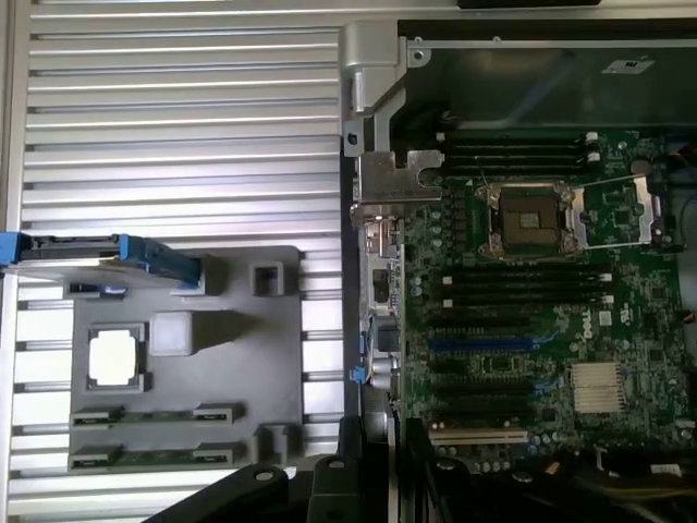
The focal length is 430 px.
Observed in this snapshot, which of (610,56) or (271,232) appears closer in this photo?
(610,56)

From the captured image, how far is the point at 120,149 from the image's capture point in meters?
0.435

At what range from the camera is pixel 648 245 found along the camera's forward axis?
40.9cm

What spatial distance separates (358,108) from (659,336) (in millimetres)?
357

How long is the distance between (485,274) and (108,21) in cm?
46.8

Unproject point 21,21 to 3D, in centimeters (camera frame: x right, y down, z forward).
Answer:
(-34.4, -25.9, 44.8)

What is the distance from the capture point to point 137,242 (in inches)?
10.42

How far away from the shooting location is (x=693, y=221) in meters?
0.416

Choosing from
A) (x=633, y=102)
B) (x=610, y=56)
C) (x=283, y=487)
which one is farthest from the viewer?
(x=633, y=102)

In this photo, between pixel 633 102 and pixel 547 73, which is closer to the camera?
pixel 547 73

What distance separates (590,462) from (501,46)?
0.360m

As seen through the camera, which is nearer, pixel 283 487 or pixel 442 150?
pixel 283 487

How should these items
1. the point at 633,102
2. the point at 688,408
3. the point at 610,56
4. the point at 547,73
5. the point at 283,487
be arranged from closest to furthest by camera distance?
the point at 283,487, the point at 610,56, the point at 547,73, the point at 633,102, the point at 688,408

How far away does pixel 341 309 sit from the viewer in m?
0.422

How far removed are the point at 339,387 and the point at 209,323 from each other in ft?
0.490

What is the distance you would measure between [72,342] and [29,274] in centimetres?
14.3

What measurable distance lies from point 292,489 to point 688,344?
1.539 ft

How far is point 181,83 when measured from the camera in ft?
1.453

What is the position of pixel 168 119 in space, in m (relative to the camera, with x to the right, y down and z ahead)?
(-0.185, -0.152, 0.439)

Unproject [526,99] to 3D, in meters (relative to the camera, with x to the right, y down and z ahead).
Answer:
(0.153, -0.143, 0.364)

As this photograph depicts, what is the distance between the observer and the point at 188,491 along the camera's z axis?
401mm

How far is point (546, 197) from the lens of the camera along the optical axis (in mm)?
411

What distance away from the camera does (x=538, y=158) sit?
41.5 cm
